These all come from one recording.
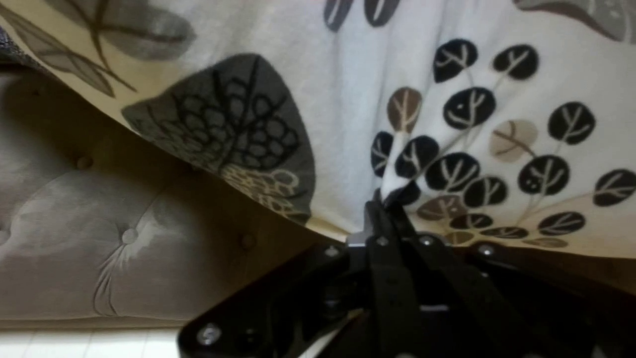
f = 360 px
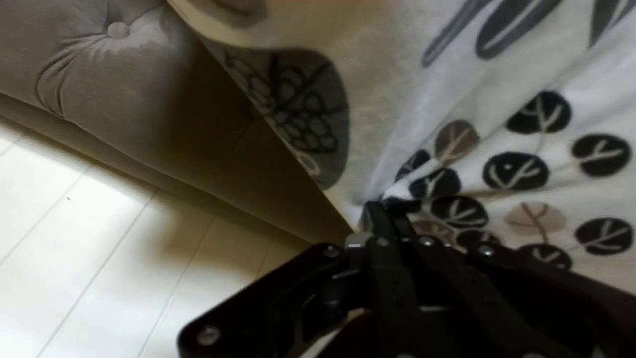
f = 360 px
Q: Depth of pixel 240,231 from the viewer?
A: ~0.497 meters
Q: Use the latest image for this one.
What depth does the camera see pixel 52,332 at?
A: ~0.369 meters
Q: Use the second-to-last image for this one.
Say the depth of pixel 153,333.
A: ~0.576 meters
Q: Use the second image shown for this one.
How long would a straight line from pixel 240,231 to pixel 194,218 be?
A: ~0.063 meters
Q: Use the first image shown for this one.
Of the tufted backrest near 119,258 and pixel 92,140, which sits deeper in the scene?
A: Pixel 92,140
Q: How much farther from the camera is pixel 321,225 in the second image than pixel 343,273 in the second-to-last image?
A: 0.301 meters
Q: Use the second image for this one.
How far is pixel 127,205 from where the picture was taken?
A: ~0.459 meters
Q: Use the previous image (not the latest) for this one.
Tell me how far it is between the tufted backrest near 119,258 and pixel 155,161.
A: ~0.149 meters
